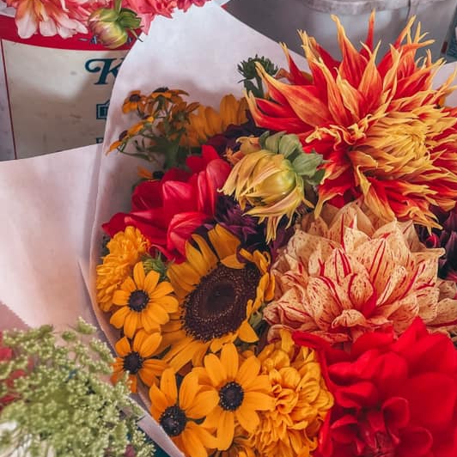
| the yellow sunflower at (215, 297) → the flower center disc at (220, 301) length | 0.6 cm |
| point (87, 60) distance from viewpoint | 97.7 cm |
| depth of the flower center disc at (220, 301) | 78.9 cm |
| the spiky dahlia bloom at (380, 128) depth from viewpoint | 81.5 cm |
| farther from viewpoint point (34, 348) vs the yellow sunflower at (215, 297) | the yellow sunflower at (215, 297) |
